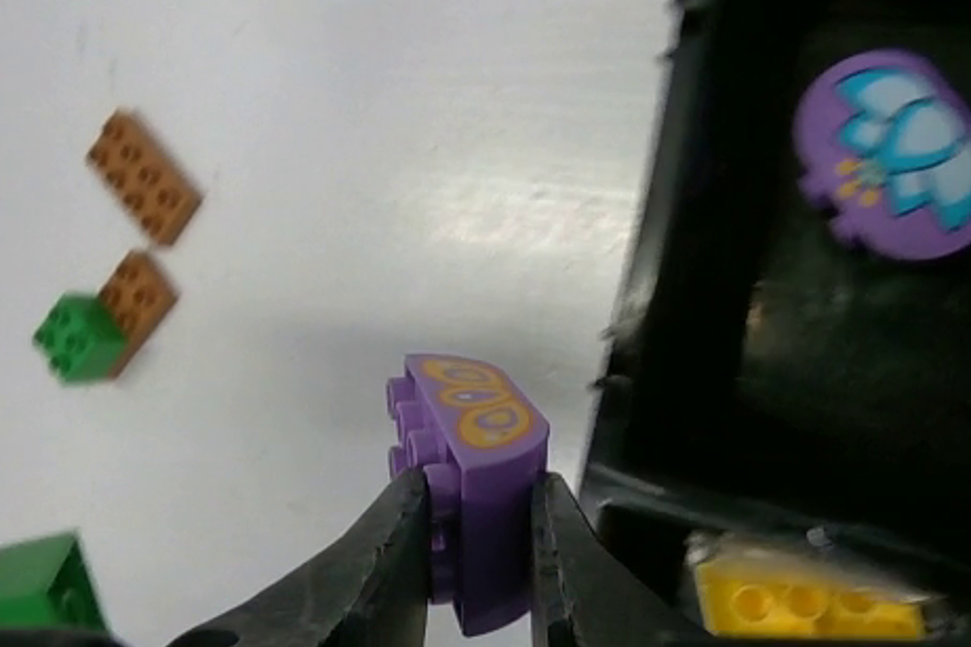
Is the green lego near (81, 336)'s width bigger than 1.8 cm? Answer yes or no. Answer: yes
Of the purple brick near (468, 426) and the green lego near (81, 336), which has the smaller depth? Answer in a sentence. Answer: I'd say the purple brick.
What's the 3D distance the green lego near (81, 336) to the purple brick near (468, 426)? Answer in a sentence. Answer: I get 30.2 cm.
